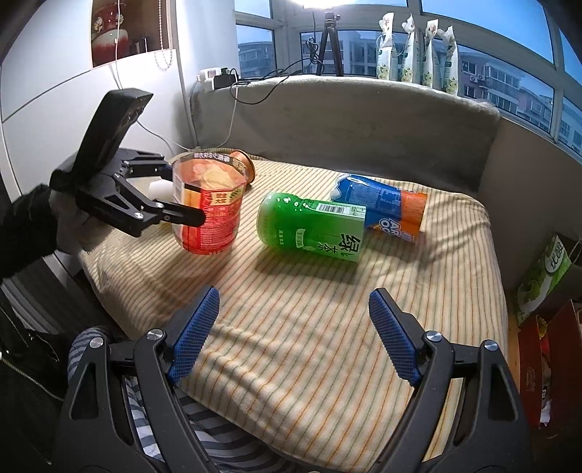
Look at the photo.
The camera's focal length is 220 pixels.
Input: I'm trying to tell which is farther from the camera, the green bottle at 330,229 or the striped yellow bedcover at 294,363.
Output: green bottle
Input: What would you say the width of the green bottle at 330,229 is (millimeters)? Digits only.
Output: 56
Input: Along whichever side is longest, how long is the green bottle at 330,229 (millimeters)? Digits only.
Output: 113
